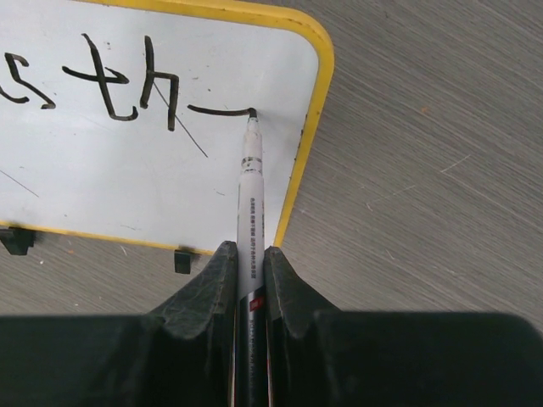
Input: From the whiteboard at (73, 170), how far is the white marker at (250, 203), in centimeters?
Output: Approx. 15.3 cm.
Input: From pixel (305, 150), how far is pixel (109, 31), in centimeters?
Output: Approx. 10.5 cm.
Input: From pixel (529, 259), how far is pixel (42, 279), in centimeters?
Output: Approx. 44.4 cm.
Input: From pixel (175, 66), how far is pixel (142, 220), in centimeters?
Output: Approx. 14.5 cm.
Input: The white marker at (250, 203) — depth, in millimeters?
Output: Approx. 133 mm.
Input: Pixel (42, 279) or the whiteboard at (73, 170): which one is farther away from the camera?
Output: Pixel (42, 279).
